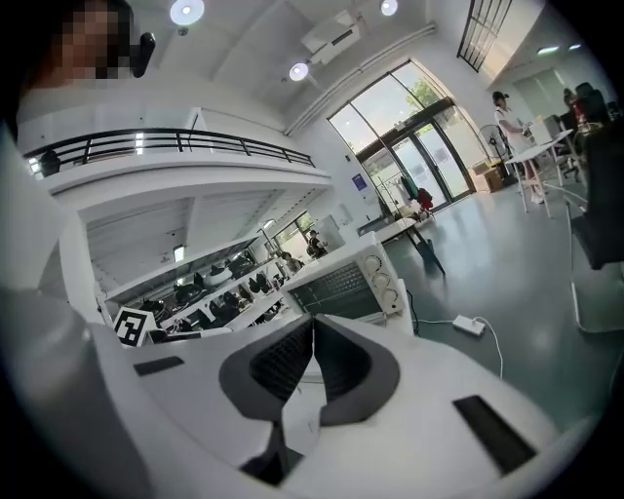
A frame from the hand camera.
In camera coordinates, the spot at pixel (312,279) has a depth of 0.54 m.
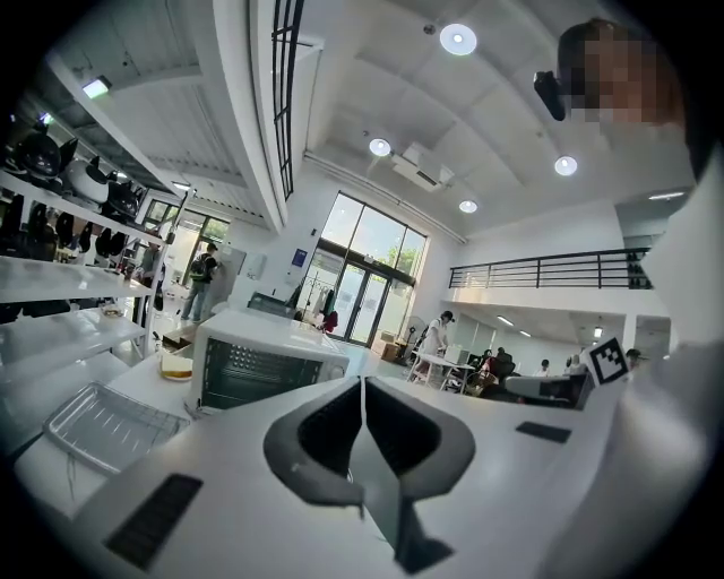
In camera coordinates, the spot at pixel (248,205) has a depth of 3.32 m.
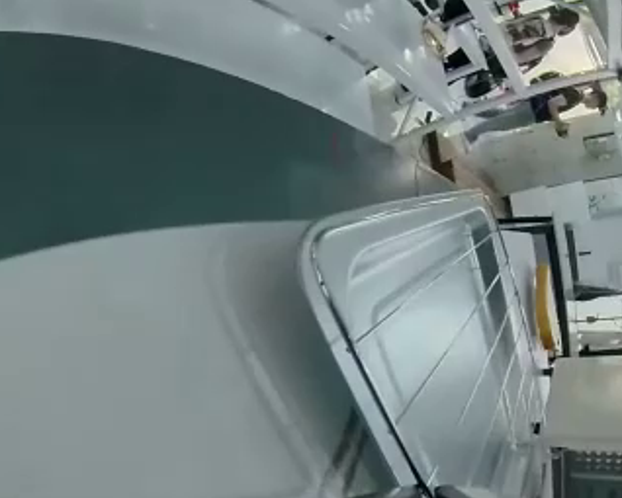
In camera coordinates, the spot at pixel (564,440) has a depth of 0.22 m.
